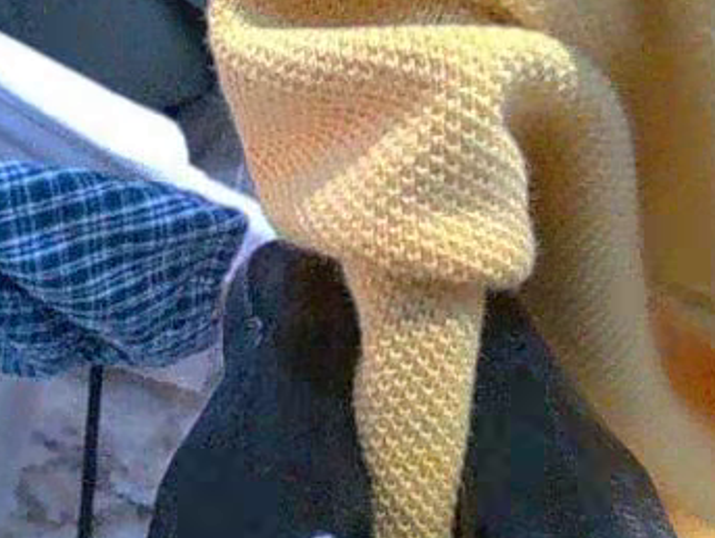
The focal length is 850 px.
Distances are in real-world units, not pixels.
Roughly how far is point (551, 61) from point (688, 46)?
0.055 feet

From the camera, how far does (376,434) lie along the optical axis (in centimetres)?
6.2

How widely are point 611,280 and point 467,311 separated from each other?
2.4 cm

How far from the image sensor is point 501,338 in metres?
0.069

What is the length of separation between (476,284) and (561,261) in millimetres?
18

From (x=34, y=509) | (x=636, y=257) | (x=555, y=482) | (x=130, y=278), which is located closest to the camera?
(x=555, y=482)

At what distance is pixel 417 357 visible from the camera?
6.2 centimetres

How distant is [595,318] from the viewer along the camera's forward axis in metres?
0.084

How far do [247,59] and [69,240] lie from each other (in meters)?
0.404

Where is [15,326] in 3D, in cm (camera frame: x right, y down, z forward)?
(-21.1, 3.5, 51.0)

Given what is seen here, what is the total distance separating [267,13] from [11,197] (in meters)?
0.394

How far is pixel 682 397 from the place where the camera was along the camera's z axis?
104mm

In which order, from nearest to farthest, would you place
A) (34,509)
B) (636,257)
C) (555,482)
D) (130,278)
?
1. (555,482)
2. (636,257)
3. (130,278)
4. (34,509)

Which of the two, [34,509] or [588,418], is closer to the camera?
[588,418]

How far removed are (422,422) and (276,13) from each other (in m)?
0.035

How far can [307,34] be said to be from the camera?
6.5 centimetres

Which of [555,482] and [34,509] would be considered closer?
[555,482]

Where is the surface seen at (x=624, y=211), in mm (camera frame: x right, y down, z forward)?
(24, -5, 77)

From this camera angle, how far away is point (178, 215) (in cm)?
46.2

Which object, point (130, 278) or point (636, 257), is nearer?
point (636, 257)

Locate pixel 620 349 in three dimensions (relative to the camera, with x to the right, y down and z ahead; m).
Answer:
(0.027, 0.008, 0.088)

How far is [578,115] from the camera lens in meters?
0.068

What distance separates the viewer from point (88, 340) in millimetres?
543
